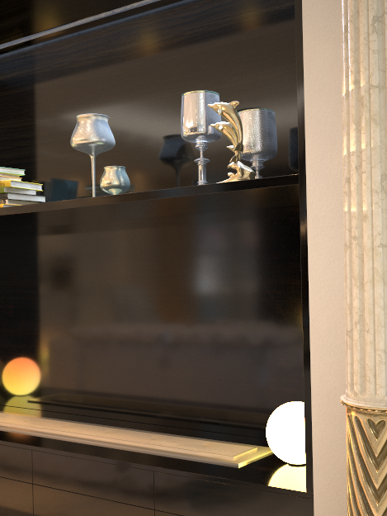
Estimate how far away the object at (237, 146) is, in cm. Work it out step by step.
Edges: (221, 102), (240, 180)
Physical size ≈ 27.5 cm
Apparent size = sqrt((240 - 221)^2 + (180 - 102)^2) = 80 px
Focal length ≈ 730 px
Depth = focal length * physical size / apparent size = 730 * 27.5 / 80 = 250.9 cm
